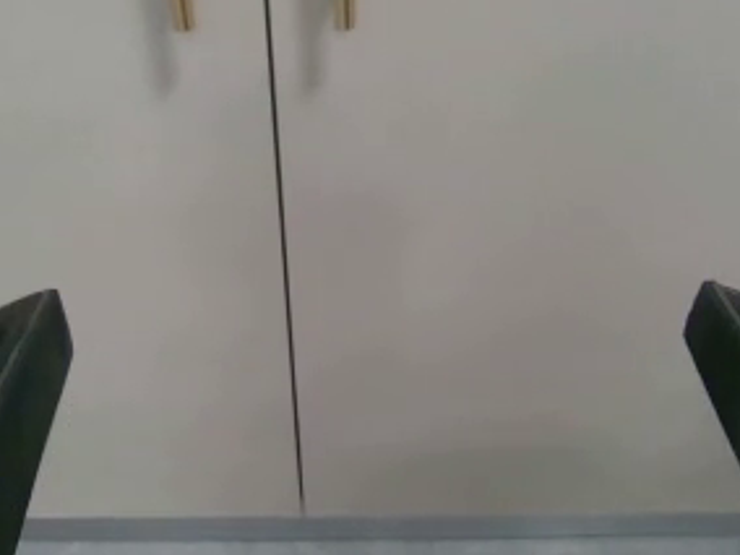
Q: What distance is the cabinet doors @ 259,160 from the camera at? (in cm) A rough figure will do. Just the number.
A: 49
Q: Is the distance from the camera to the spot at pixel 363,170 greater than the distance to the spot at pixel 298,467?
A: no
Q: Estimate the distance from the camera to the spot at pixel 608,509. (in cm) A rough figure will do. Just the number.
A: 73
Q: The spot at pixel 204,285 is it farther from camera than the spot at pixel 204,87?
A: yes
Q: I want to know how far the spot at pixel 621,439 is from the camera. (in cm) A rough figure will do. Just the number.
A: 67
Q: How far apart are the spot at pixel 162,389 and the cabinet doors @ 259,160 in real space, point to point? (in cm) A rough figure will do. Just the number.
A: 21
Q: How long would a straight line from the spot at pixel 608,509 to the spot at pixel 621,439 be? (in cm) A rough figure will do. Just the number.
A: 10
